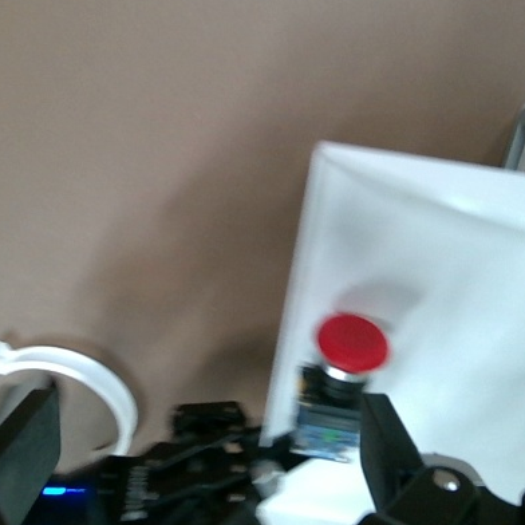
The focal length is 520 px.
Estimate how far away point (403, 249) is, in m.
0.253
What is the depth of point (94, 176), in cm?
42.8
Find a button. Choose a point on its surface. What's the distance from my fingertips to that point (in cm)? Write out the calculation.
Where the fingertips would meet: at (214, 406), depth ≈ 16.4 cm
Button: at (350, 356), depth ≈ 26.1 cm
Ahead = object depth - fingertip depth = 26.1 - 16.4 = 9.7 cm
Right of the fingertips ≈ 6.2 cm
Down from the fingertips ≈ 1.0 cm
Distance = √(ahead² + right² + down²) = √(9.7² + 6.2² + 1.0²) = 11.6 cm
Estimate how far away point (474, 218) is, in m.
0.231
